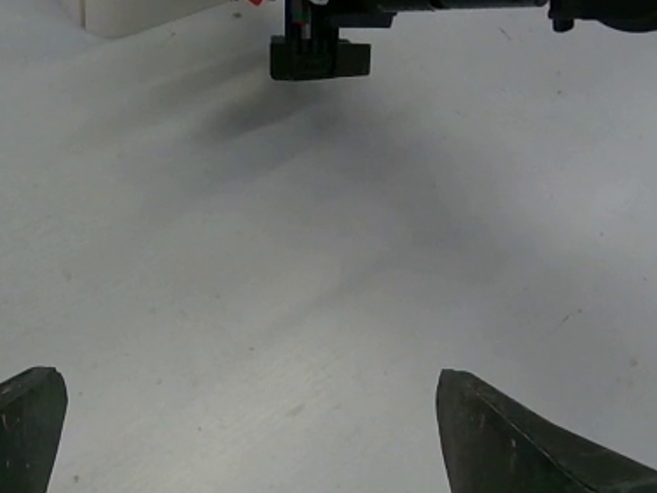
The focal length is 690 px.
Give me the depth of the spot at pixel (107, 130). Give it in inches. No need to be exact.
18 inches

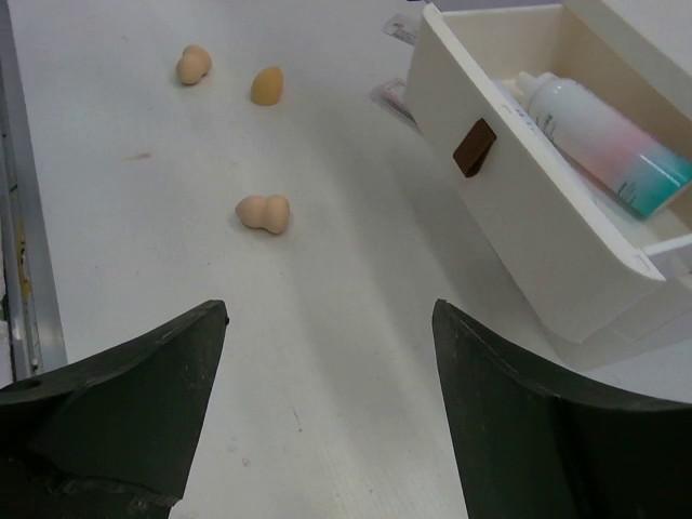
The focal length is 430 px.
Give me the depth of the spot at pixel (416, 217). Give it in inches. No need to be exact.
20 inches

